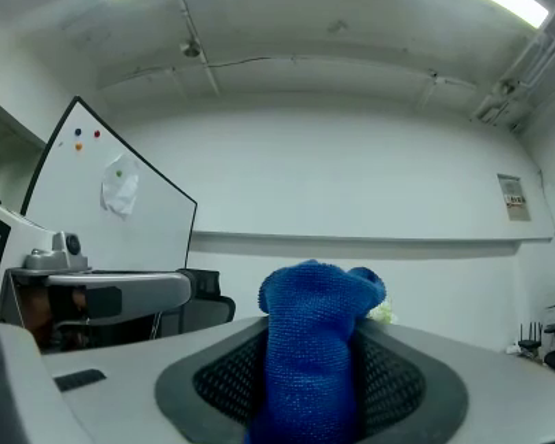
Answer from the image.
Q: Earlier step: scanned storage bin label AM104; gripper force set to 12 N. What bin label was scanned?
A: The scanned bin label was AM104.
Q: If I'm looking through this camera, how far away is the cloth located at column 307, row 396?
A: Roughly 0.07 m.
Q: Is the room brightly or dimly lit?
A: The room is fairly brightly lit, with a ceiling light at the top right.
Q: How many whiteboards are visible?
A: One whiteboard
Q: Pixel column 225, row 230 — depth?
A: Roughly 1.66 m.
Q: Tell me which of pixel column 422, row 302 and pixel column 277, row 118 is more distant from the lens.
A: Pixel column 277, row 118.
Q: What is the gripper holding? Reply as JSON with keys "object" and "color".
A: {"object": "cloth", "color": "blue"}
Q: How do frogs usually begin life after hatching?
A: Most frogs begin life as tadpoles living in water.
